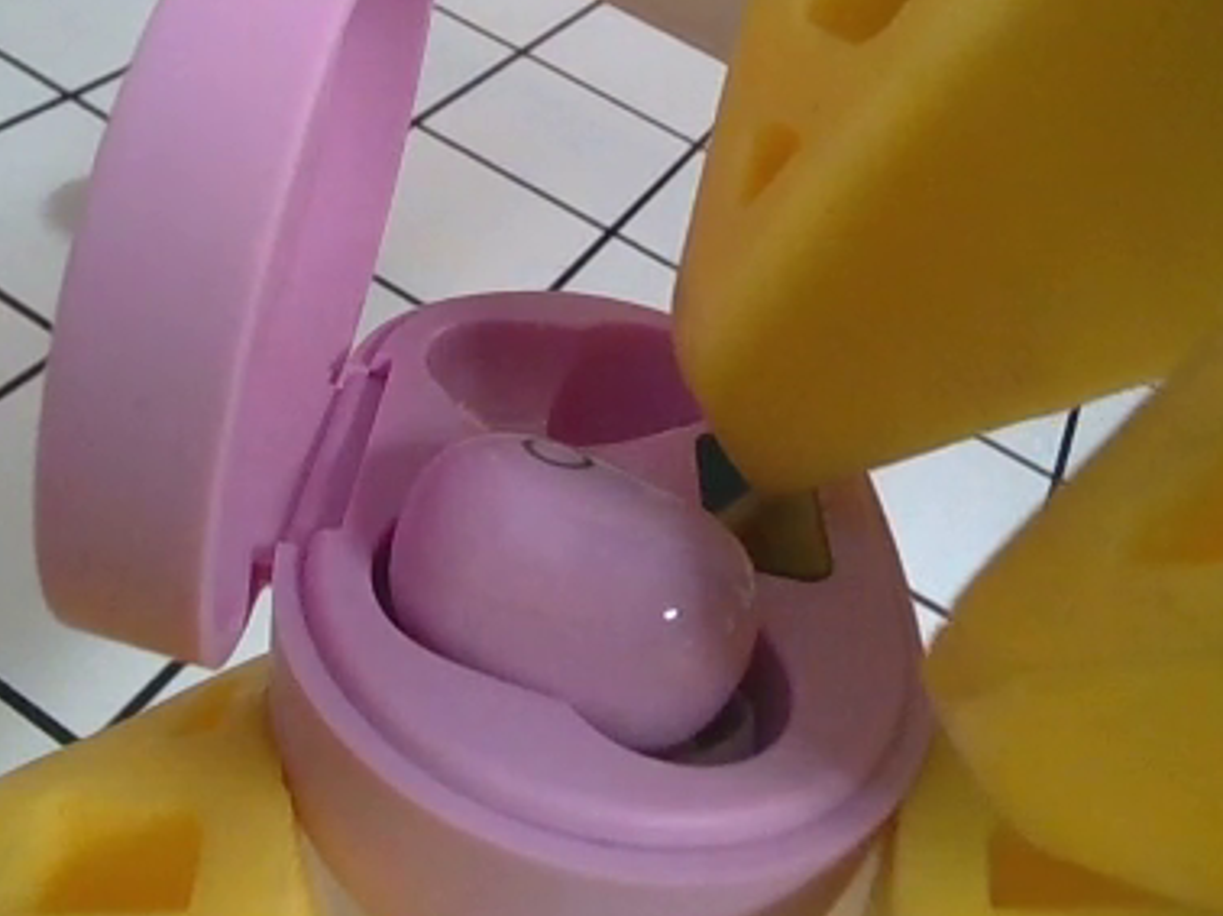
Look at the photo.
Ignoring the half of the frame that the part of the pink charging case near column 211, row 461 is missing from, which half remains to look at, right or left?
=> Left.
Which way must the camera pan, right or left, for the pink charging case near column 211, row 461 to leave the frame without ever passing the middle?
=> Right.
